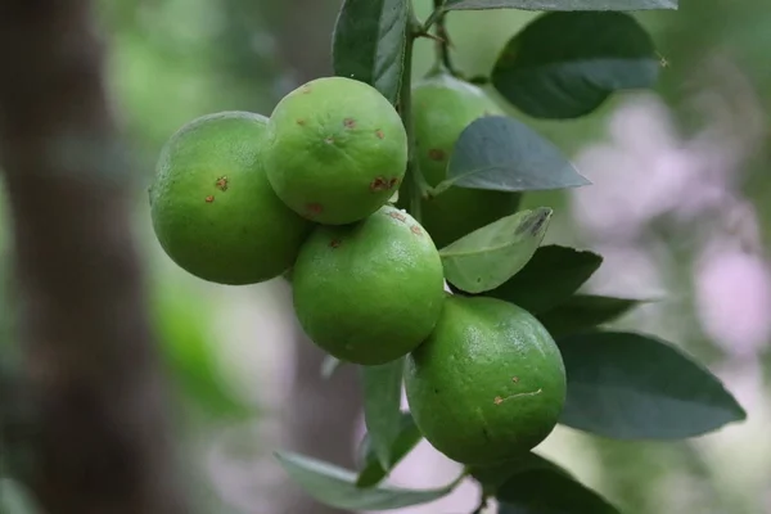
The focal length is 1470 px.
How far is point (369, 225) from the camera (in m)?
0.382
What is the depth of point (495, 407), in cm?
38.4
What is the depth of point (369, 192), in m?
0.370
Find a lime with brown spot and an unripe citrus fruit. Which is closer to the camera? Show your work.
Lime with brown spot: at (222, 202), depth ≈ 38.2 cm
Unripe citrus fruit: at (436, 150), depth ≈ 44.0 cm
Compare the depths: 38.2 < 44.0
Closer to the camera: lime with brown spot
